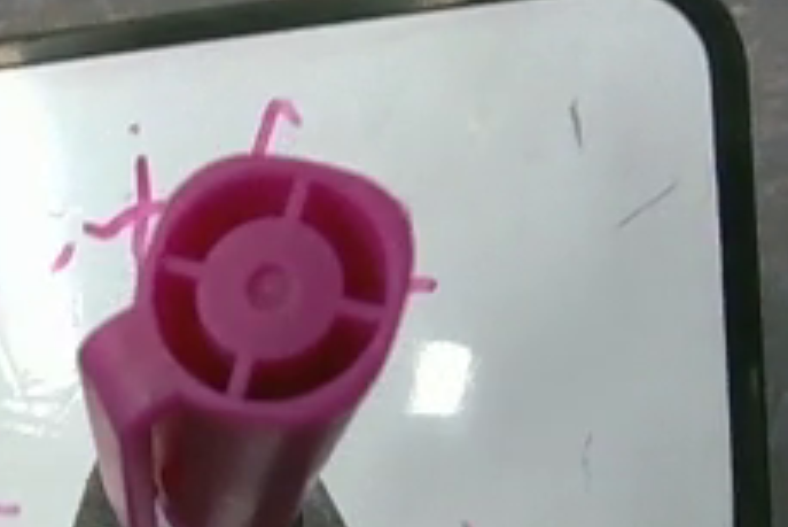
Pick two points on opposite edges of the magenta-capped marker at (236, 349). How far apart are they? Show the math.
Real size ~ 1.2 cm
Opposite edges: (140, 293), (348, 415)
Size in the image = sqrt((348 - 140)**2 + (415 - 293)**2) = 241 px
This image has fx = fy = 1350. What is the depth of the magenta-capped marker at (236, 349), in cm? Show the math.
Distance = focal length * real size / size in the image = 1350 * 1.2 / 241 = 6.7 cm
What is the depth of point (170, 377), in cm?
6.8
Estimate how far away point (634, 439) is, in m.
0.23
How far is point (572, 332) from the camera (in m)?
0.22
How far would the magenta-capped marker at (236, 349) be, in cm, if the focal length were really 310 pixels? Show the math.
Distance = focal length * real size / size in the image = 310 * 1.2 / 241 = 1.5 cm
